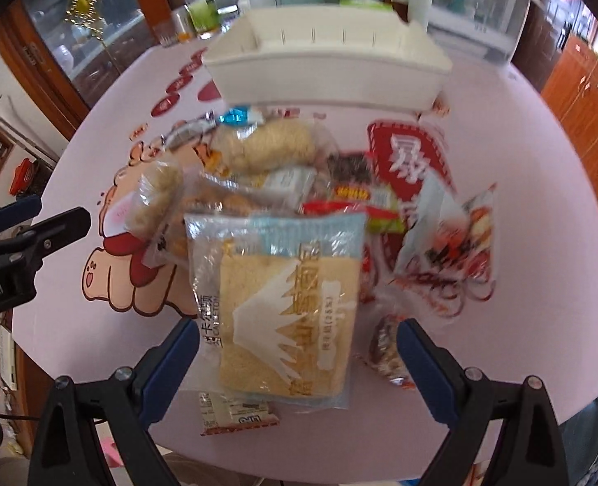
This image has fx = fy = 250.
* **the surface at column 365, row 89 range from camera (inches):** 10.3
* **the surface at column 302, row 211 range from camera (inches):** 8.5
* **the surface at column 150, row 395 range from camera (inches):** 2.4
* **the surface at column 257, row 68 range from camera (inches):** 9.6
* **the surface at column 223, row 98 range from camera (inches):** 11.6
